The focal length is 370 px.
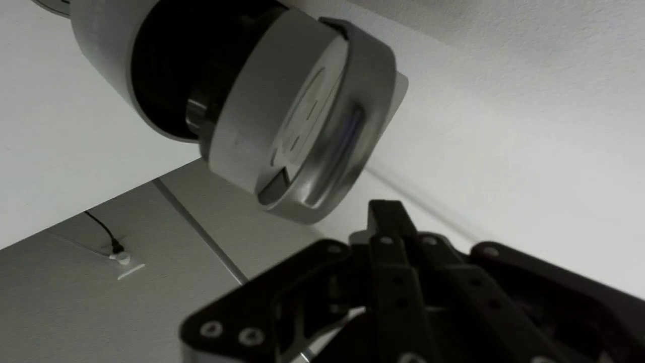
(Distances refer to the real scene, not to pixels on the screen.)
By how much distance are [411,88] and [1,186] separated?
58.6cm

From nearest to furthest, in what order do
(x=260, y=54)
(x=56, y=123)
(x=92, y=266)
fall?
(x=260, y=54)
(x=56, y=123)
(x=92, y=266)

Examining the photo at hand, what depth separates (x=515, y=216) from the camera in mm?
596

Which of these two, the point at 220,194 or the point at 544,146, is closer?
the point at 544,146

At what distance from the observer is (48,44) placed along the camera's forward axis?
0.401 m

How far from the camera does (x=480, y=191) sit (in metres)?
0.619

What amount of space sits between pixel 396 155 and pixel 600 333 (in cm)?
63.1

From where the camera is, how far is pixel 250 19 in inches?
7.73

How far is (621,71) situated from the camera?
0.407m

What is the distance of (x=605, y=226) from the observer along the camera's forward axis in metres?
0.505

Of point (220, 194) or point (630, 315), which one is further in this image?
point (220, 194)

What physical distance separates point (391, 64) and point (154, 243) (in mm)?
999

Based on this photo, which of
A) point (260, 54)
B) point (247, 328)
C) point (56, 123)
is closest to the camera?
point (247, 328)

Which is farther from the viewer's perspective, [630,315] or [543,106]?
[543,106]

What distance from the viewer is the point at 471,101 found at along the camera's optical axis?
549 millimetres

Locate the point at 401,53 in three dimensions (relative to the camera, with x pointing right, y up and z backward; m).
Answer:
(0.125, 0.209, -0.597)

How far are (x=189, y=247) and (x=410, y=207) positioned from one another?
0.624 meters

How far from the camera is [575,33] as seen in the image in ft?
1.374

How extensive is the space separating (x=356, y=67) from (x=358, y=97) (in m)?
0.014

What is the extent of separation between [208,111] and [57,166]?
1.372ft

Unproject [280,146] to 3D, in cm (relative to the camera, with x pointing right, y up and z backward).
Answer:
(-2.2, 1.9, -19.0)

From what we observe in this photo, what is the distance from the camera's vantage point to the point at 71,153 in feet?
1.596

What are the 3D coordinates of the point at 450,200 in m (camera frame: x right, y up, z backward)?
(0.231, -0.032, -0.675)
